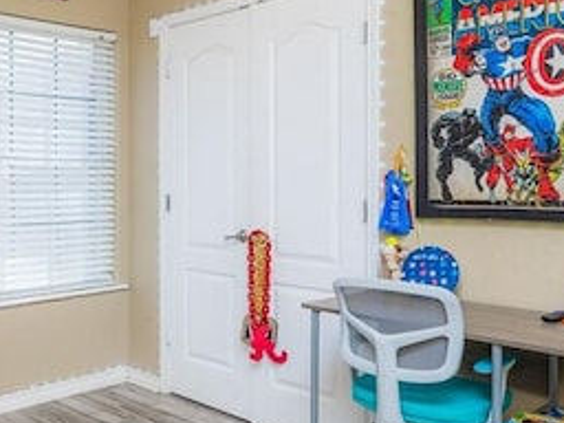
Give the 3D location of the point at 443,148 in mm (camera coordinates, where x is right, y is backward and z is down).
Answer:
(618, -2826, -256)

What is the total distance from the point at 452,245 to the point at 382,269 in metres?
0.32

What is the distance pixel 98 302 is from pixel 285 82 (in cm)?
178

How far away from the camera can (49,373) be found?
12.3ft

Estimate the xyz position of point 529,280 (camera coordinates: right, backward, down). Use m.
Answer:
(0.88, -2.68, 0.25)

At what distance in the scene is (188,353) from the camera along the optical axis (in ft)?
12.7

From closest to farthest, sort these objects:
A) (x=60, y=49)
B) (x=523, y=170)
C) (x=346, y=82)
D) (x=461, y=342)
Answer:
1. (x=461, y=342)
2. (x=523, y=170)
3. (x=346, y=82)
4. (x=60, y=49)

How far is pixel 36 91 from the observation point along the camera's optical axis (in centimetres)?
360

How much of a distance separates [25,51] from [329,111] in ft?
5.67

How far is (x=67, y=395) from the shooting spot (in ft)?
12.5

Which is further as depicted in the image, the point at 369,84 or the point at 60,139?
the point at 60,139

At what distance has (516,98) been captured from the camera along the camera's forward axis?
8.68 ft

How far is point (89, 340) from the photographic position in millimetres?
3959

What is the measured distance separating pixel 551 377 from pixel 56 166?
2640 mm

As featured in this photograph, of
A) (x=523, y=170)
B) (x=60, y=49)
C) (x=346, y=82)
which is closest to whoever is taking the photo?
(x=523, y=170)

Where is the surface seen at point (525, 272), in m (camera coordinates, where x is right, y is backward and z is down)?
(0.86, -2.69, 0.22)

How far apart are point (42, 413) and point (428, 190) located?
232 centimetres

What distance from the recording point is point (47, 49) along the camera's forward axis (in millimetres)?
3651

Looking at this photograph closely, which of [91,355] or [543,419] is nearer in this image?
[543,419]

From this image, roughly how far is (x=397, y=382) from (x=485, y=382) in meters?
0.41

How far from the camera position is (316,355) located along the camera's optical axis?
106 inches

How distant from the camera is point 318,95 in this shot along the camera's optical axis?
10.7 ft

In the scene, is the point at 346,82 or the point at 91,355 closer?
the point at 346,82
